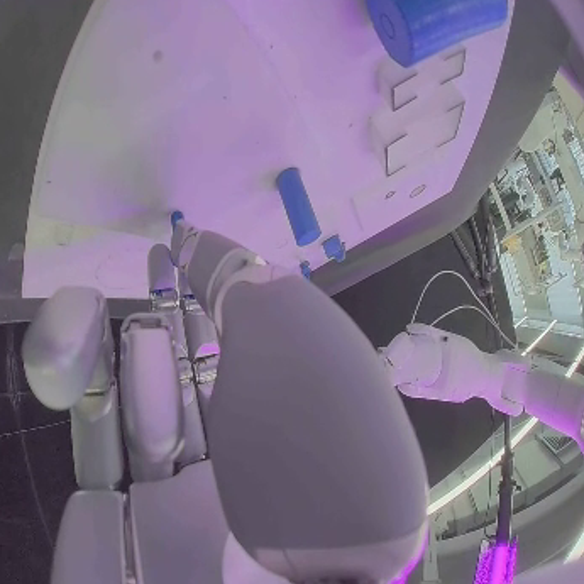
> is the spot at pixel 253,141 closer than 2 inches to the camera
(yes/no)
No
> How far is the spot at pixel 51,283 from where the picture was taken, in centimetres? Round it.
About 12 centimetres
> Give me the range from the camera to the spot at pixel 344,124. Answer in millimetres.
About 139 millimetres
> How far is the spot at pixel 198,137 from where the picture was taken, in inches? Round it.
About 4 inches
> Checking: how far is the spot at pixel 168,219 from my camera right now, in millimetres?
About 143 millimetres
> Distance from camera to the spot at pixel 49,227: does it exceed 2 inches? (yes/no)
Yes
